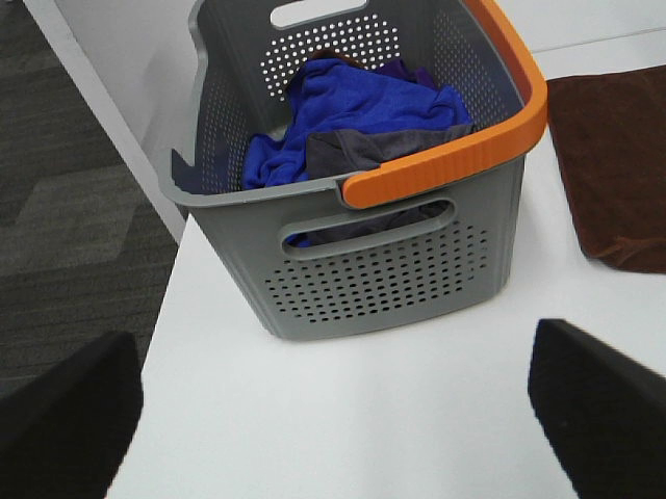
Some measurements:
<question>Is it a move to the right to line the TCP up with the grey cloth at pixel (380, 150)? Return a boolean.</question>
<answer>true</answer>
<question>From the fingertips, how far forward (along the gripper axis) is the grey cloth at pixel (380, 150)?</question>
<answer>About 16.4 inches, forward only.</answer>
